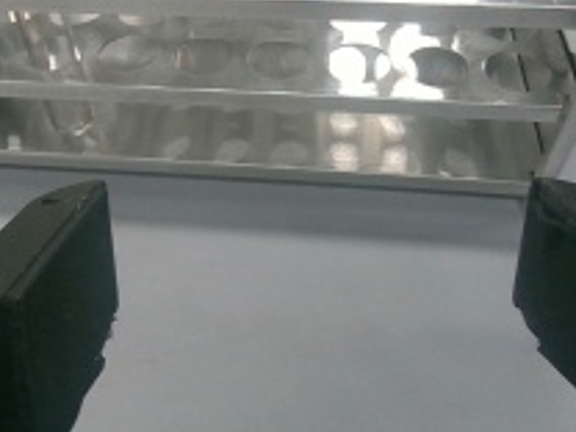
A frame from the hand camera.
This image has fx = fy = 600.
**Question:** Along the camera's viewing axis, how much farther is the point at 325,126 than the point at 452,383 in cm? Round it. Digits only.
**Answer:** 4

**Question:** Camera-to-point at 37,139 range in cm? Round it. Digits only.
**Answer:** 20

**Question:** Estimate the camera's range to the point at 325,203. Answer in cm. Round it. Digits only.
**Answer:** 20

